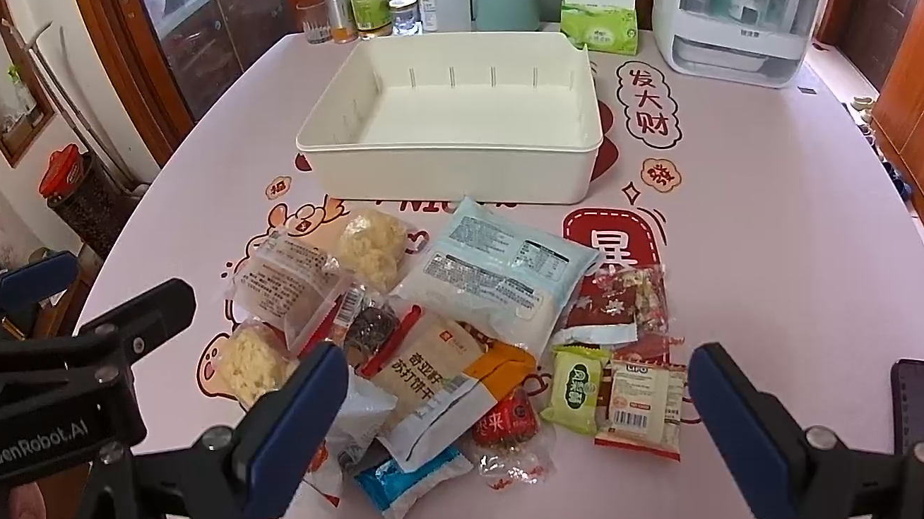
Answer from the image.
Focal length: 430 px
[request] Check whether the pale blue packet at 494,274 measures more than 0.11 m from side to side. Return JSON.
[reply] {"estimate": true}
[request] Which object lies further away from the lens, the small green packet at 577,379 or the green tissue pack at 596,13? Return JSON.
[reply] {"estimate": "green tissue pack"}
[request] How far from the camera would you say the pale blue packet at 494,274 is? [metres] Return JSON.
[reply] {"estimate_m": 0.37}
